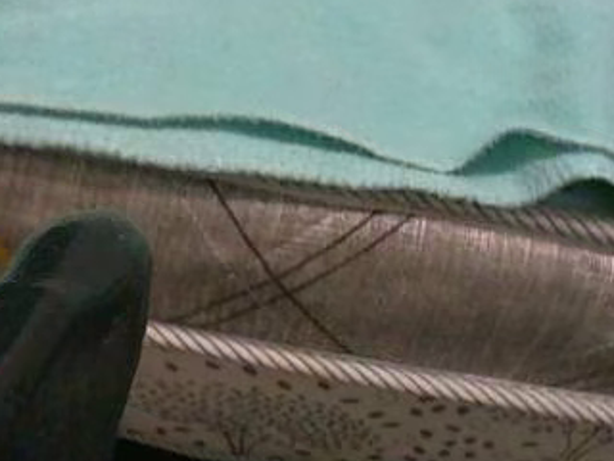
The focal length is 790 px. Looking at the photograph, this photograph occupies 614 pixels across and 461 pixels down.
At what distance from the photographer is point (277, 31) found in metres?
0.29

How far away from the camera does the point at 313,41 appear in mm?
290

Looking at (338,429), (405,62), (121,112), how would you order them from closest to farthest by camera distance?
(121,112)
(405,62)
(338,429)

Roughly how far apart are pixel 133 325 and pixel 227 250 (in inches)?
6.95

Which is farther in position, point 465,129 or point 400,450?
point 400,450

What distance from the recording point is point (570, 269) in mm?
267

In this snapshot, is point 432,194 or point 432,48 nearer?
point 432,194

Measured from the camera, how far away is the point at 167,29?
0.28m

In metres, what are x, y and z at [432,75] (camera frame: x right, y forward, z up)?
(0.047, 0.287, 0.057)

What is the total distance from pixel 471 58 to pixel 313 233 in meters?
0.10

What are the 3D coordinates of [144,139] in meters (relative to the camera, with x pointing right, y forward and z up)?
(-0.052, 0.256, 0.029)

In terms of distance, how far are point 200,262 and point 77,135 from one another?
0.06 m

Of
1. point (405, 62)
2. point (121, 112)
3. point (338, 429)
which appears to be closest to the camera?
point (121, 112)

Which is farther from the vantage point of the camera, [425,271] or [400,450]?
[400,450]

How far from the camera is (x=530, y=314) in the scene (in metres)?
0.28

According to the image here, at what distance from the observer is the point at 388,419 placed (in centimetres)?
32.3

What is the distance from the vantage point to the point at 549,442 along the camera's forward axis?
1.051ft

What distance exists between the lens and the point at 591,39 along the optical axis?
1.029 ft

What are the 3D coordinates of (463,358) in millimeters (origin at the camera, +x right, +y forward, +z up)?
(59, 291, -48)

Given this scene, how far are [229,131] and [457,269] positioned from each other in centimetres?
9.1

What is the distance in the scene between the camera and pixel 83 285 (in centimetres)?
8.1

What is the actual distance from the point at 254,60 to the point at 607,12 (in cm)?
15.8

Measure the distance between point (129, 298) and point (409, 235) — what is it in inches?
7.22
